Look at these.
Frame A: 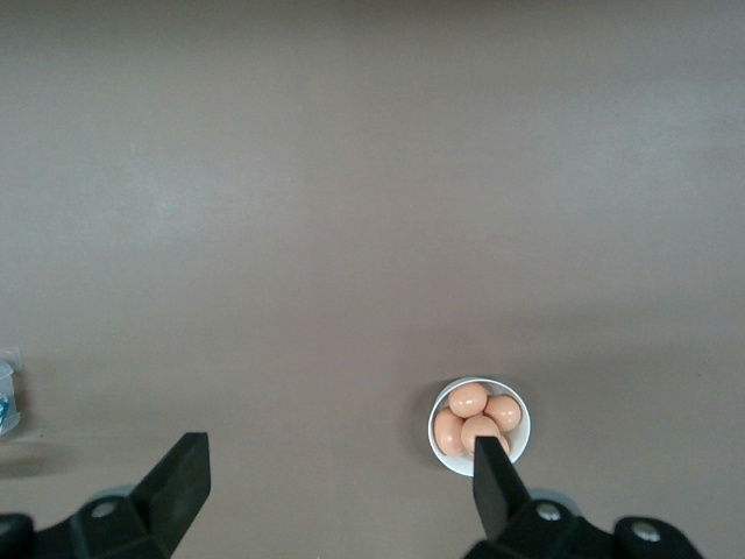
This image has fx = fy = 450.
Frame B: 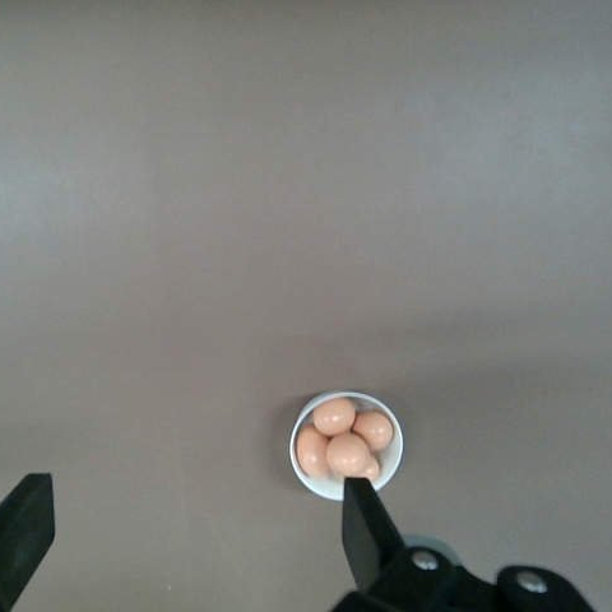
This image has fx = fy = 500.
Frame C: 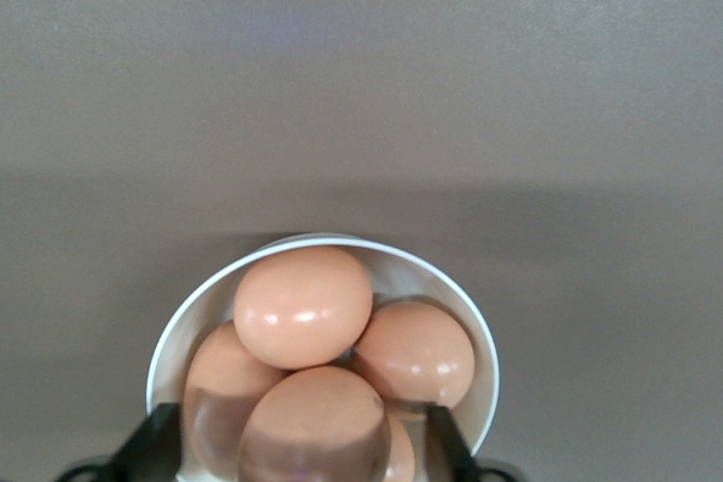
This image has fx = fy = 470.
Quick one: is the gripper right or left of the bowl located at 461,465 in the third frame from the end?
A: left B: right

A

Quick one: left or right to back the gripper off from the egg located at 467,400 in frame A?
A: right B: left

B

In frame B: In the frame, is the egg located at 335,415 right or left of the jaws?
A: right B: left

A

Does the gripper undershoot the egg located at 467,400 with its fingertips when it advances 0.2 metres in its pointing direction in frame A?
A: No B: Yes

B

